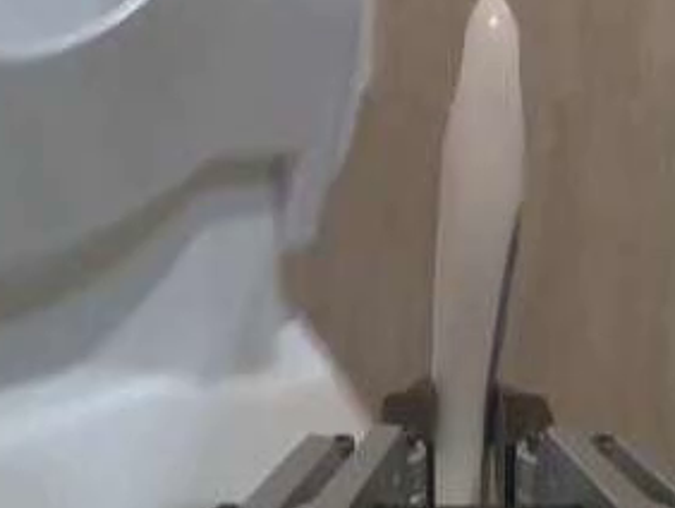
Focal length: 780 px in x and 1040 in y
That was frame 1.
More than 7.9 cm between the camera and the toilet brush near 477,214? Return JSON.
{"estimate": true}
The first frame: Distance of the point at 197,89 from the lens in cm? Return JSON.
{"estimate_cm": 35.2}
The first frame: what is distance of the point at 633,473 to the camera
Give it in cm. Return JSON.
{"estimate_cm": 14.2}
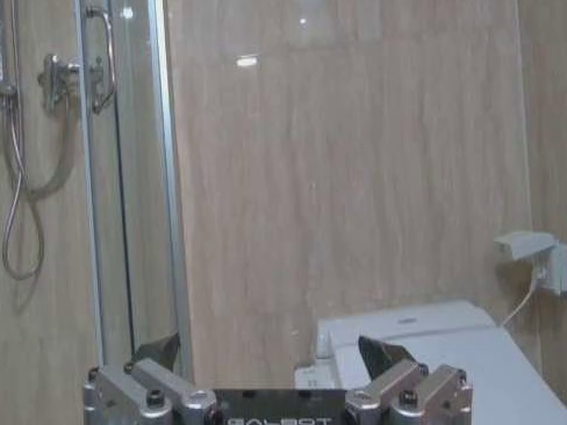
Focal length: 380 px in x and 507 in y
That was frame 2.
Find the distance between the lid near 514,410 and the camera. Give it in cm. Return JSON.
{"estimate_cm": 67.4}
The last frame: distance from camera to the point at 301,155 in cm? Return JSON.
{"estimate_cm": 117.3}
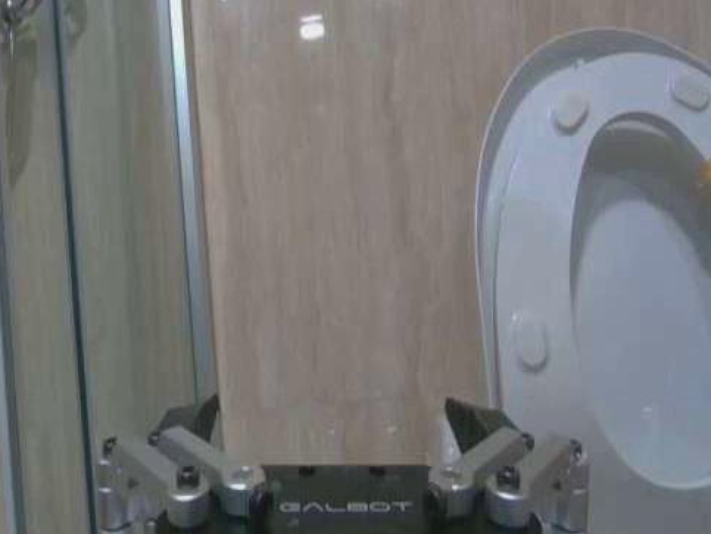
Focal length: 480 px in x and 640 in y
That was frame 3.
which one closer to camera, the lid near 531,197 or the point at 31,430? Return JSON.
{"estimate": "point at 31,430"}
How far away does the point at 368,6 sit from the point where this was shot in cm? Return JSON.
{"estimate_cm": 88.4}
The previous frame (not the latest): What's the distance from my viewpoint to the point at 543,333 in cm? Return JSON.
{"estimate_cm": 113.2}
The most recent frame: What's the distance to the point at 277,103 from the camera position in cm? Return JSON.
{"estimate_cm": 87.2}
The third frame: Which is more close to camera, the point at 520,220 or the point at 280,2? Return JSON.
{"estimate": "point at 520,220"}
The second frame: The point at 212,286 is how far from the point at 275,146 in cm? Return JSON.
{"estimate_cm": 37.7}
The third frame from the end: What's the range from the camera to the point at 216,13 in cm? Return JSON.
{"estimate_cm": 34.4}
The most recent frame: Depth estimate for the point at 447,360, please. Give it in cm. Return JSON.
{"estimate_cm": 85.2}
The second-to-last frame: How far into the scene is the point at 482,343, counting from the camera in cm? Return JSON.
{"estimate_cm": 82.9}
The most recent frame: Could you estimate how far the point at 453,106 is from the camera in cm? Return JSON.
{"estimate_cm": 87.8}
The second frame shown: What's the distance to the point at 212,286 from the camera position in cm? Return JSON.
{"estimate_cm": 113.0}
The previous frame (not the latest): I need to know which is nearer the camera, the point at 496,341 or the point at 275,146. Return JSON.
{"estimate": "point at 496,341"}
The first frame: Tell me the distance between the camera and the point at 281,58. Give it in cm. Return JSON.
{"estimate_cm": 38.3}
